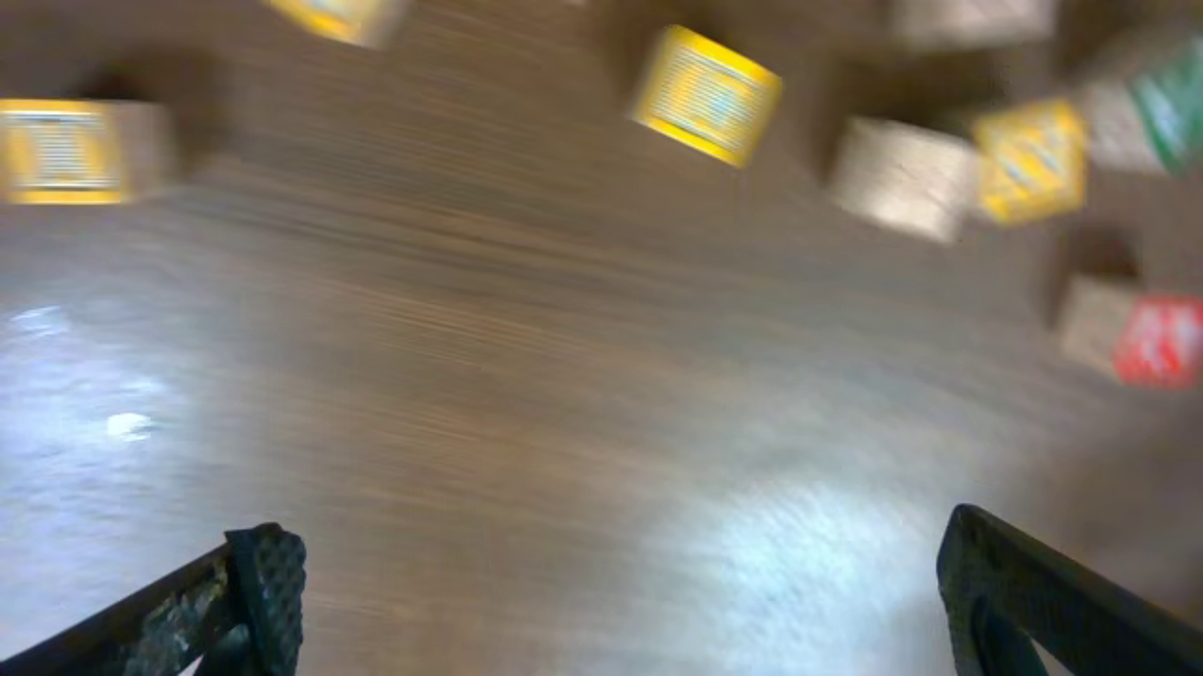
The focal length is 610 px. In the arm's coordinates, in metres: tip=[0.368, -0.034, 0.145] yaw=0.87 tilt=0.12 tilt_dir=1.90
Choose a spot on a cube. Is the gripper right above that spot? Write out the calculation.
Cube: at (85, 149)
Going straight down, the gripper lands at: (575, 288)
Error right in the image ≈ -0.148 m
Error up in the image ≈ 0.053 m
Image right, in the arm's axes = (cos(yaw), sin(yaw)) = (cos(0.87), sin(0.87)) = (0.645, 0.764)
Image up, in the arm's axes = (-sin(yaw), cos(yaw)) = (-0.764, 0.645)
Move = error right × image right + error up × image up = -0.148 × (0.645, 0.764) + 0.053 × (-0.764, 0.645) = (-0.136, -0.079) m
Target = tip + move = (0.368, -0.034) + (-0.136, -0.079) = (0.232, -0.113) m
Distance to move = √((-0.136)² + (-0.079)²) = 0.157 m
Lined up (within 0.02 m)? 0.157 ≥ 0.02, so no
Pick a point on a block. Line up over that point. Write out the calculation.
Block: at (707, 92)
Going straight down, the gripper lands at: (575, 288)
Error right in the image ≈ 0.041 m
Error up in the image ≈ 0.071 m
Image right, in the arm's axes = (cos(yaw), sin(yaw)) = (cos(0.87), sin(0.87)) = (0.645, 0.764)
Image up, in the arm's axes = (-sin(yaw), cos(yaw)) = (-0.764, 0.645)
Move = error right × image right + error up × image up = 0.041 × (0.645, 0.764) + 0.071 × (-0.764, 0.645) = (-0.028, 0.077) m
Target = tip + move = (0.368, -0.034) + (-0.028, 0.077) = (0.340, 0.043) m
Distance to move = √((-0.028)² + 0.077²) = 0.082 m
Lined up before moving (within 0.02 m)? 0.082 ≥ 0.02, so no
